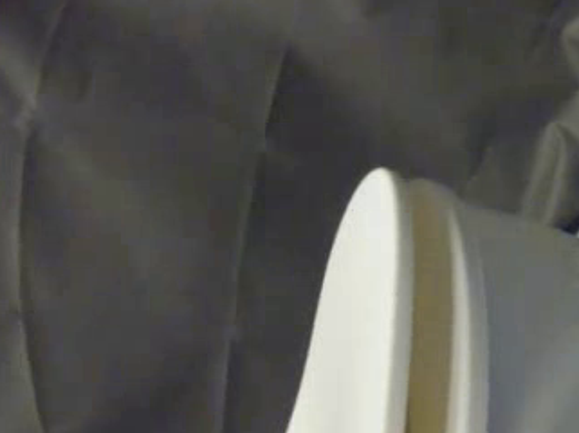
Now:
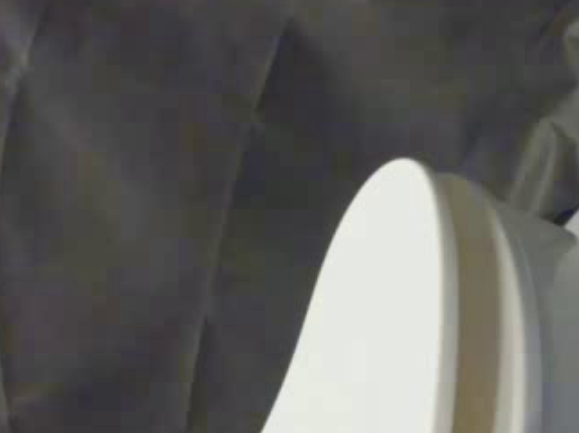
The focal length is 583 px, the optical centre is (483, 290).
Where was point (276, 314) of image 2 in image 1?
[303, 335]
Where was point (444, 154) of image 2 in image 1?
[450, 165]
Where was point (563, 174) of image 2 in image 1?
[575, 176]
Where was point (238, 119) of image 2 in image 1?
[248, 145]
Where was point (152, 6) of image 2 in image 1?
[151, 40]
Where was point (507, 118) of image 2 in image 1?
[513, 125]
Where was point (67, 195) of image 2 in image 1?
[86, 229]
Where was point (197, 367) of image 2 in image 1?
[229, 390]
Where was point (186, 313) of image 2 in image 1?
[213, 337]
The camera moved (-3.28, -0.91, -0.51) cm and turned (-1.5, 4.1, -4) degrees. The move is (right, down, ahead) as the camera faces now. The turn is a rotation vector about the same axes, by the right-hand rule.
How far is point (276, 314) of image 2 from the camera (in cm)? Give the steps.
Same point in image 1: (303, 335)
Lens distortion: too large to triangulate
Depth: about 100.7 cm
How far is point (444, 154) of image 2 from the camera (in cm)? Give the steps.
Same point in image 1: (450, 165)
Lens distortion: too large to triangulate
Depth: about 97.2 cm
